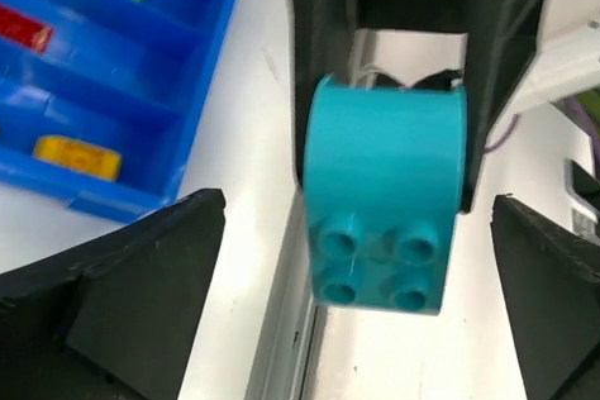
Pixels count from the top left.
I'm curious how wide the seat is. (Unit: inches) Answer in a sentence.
This photo doesn't show any seat.

